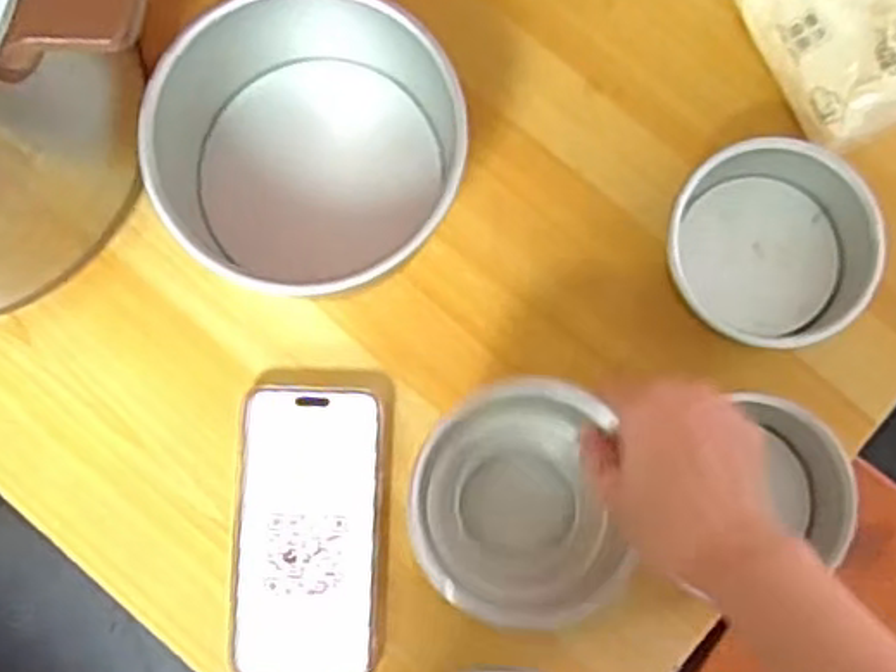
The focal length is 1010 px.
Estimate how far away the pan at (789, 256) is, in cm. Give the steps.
Edges: (666, 245), (886, 245)
Real size ≈ 12.1 cm
Size in the image = 886 - 666 = 220 px
Depth = focal length × real size / size in the image = 1010 × 12.1 / 220 = 55.5 cm
